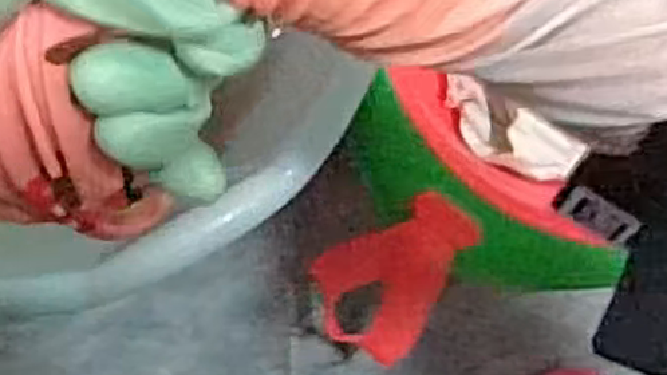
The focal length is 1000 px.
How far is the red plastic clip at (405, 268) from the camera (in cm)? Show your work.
Edge pixels: (432, 192), (339, 343)
Physical size ≈ 9.0 cm
Size in the image = √((432 - 339)² + (343 - 192)²) = 177 px
Depth = focal length · physical size / size in the image = 1000 · 9.0 / 177 = 50.8 cm
